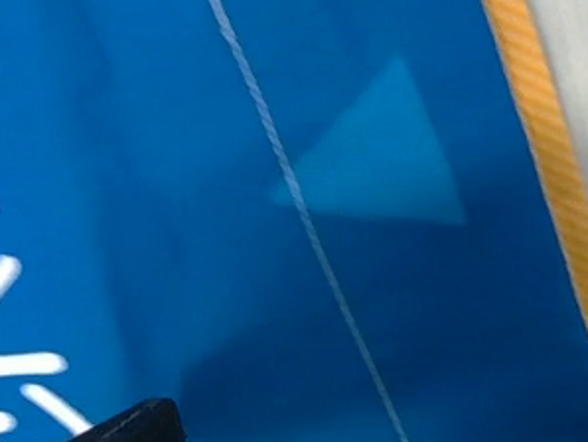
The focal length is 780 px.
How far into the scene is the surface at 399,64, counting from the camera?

13.8 cm

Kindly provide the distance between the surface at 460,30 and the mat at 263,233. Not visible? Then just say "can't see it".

5.1 cm

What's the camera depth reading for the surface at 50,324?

15.8 cm

